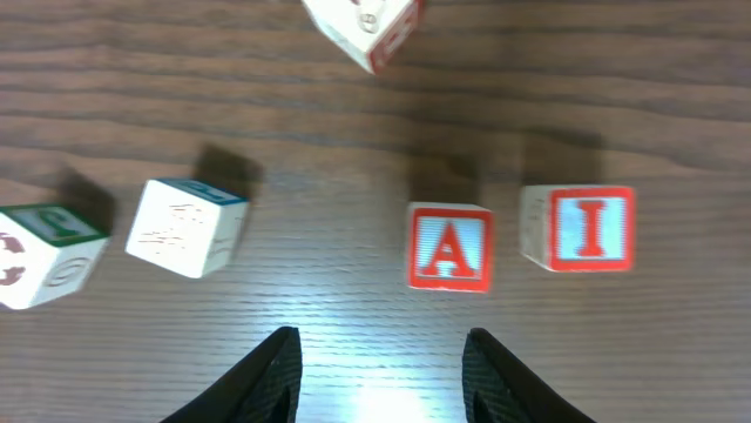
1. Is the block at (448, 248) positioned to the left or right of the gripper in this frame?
Right
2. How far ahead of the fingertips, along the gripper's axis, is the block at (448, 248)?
~1.8 in
